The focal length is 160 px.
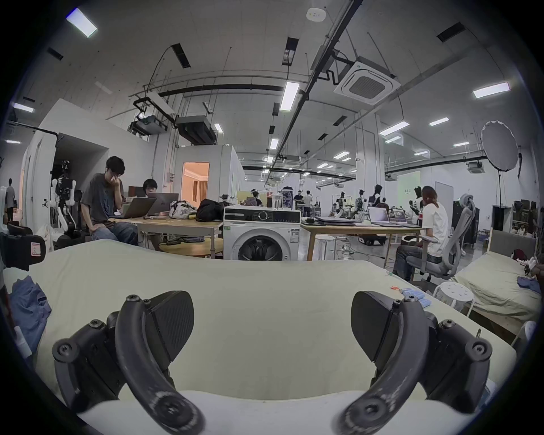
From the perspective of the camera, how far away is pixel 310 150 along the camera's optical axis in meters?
8.472

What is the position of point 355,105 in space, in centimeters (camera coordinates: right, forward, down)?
(340.1, 490.0, -456.2)

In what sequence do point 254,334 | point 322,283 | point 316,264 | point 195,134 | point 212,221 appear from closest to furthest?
point 254,334 < point 322,283 < point 316,264 < point 212,221 < point 195,134

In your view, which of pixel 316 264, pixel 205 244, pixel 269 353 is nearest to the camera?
pixel 269 353

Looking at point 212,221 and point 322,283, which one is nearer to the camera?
point 322,283

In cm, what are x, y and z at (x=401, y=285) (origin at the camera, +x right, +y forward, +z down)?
(59.7, 54.2, 31.2)

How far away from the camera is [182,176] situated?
5600mm

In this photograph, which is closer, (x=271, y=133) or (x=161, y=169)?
(x=161, y=169)

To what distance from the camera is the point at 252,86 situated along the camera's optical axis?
9.807 ft

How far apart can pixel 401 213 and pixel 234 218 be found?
2025 millimetres

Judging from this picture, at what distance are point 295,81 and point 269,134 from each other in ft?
18.225

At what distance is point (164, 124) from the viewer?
4.372 metres

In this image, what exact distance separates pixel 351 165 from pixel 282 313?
8.724 metres

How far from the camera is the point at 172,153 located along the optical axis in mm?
5152

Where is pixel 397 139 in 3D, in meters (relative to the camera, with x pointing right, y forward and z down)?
(6.122, 5.644, -3.794)

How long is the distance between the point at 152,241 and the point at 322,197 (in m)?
7.499

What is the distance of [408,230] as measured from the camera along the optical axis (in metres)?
1.298

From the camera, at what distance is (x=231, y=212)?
1172mm

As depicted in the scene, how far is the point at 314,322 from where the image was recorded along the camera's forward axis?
0.382 m

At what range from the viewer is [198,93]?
456.6 cm

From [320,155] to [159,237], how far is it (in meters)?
8.690

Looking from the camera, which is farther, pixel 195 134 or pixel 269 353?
pixel 195 134

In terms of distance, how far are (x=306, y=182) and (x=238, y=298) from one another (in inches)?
319.76
